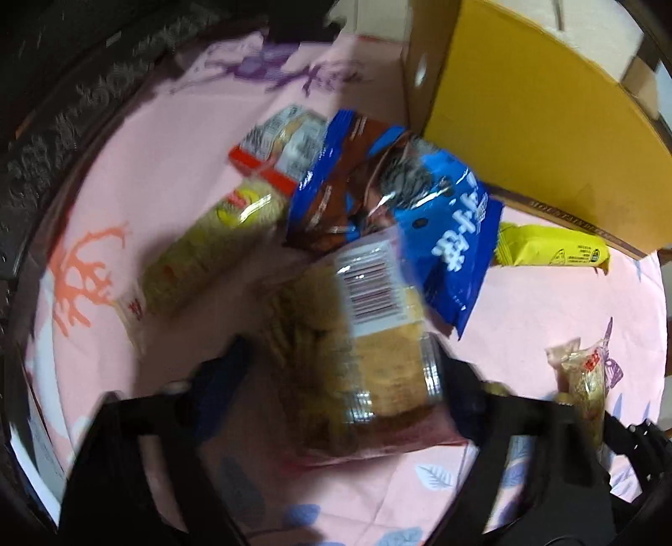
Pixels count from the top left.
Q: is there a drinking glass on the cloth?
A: no, none visible
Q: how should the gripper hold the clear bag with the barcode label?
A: gently, so the contents don't get crushed
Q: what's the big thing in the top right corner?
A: It's a yellow box, apparently cardboard.
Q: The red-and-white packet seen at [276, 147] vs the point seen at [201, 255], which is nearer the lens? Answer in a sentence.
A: Between the red-and-white packet seen at [276, 147] and the point seen at [201, 255], the lens is nearest to the point seen at [201, 255].
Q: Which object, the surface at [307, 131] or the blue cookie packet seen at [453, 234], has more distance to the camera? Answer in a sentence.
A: Between the surface at [307, 131] and the blue cookie packet seen at [453, 234], the more distant from the lens is the surface at [307, 131].
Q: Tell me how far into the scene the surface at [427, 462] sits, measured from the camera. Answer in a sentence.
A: The range from the camera to the surface at [427, 462] is 3.7 in.
